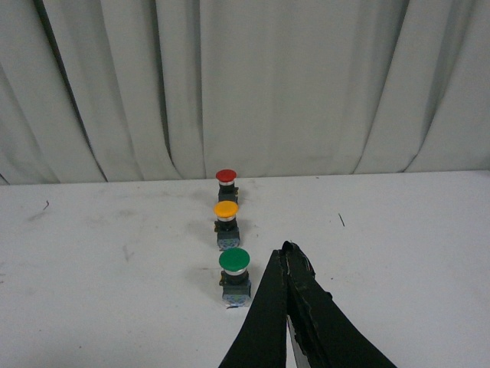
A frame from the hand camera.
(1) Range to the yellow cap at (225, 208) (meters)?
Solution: The depth is 0.461 meters.
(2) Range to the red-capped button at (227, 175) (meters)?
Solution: The depth is 0.550 meters.
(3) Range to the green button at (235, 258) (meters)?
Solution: The depth is 0.370 meters.
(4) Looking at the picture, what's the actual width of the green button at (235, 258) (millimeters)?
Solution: Just about 36 millimeters.
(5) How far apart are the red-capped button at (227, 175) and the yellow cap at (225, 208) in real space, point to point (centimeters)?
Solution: They're about 10.4 centimeters apart.
